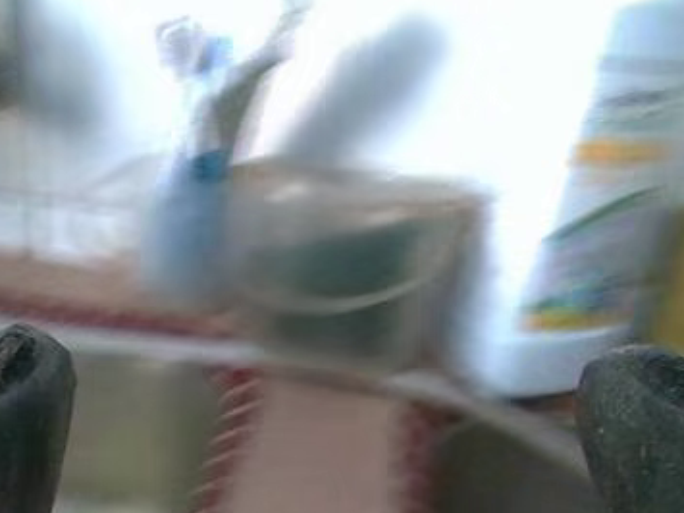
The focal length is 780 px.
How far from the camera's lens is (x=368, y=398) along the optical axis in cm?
37.8

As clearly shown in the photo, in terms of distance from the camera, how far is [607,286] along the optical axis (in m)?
0.388

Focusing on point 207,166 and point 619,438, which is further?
point 207,166

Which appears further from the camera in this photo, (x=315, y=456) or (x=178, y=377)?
(x=178, y=377)

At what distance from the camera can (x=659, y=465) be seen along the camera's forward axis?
0.085m

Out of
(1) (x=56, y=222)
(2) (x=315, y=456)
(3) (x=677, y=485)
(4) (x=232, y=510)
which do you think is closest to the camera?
(3) (x=677, y=485)

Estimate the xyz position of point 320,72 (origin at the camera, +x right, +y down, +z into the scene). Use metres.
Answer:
(-0.013, -0.102, 0.445)

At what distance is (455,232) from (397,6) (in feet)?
0.443

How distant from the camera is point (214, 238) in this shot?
42.2 cm

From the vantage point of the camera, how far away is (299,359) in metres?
0.381

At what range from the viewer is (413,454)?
0.342 metres

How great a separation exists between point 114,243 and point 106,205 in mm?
25

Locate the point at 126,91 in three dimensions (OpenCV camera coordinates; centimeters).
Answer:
(-12.8, -9.7, 45.6)

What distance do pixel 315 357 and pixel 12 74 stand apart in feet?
0.842

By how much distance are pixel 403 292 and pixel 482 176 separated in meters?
0.071

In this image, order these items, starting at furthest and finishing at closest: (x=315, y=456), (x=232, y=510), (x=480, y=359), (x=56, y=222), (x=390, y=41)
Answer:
1. (x=56, y=222)
2. (x=390, y=41)
3. (x=480, y=359)
4. (x=315, y=456)
5. (x=232, y=510)

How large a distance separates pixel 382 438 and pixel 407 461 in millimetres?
17

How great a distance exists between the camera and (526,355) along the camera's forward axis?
0.385m

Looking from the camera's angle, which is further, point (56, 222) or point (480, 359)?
point (56, 222)

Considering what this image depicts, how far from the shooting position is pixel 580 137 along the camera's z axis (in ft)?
1.142

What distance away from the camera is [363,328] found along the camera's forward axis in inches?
14.55

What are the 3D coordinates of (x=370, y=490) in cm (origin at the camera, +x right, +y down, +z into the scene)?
(1.1, 9.6, 31.1)

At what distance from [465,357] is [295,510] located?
0.460ft
